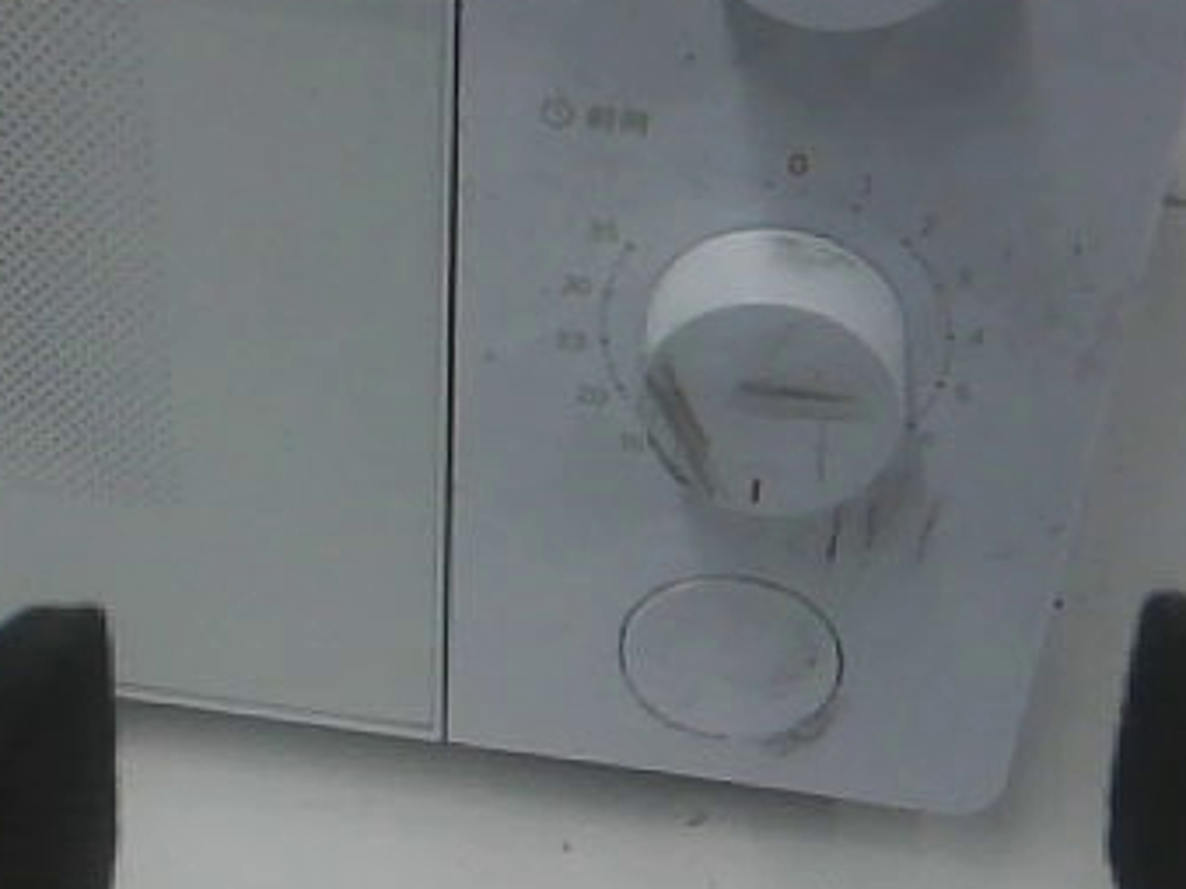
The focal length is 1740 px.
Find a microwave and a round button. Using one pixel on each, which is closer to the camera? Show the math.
Microwave: at (390, 96), depth ≈ 23.7 cm
Round button: at (732, 656), depth ≈ 28.3 cm
Comparison: 23.7 < 28.3
Closer to the camera: microwave
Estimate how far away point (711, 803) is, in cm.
31.8
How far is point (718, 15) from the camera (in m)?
0.223
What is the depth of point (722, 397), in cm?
23.5
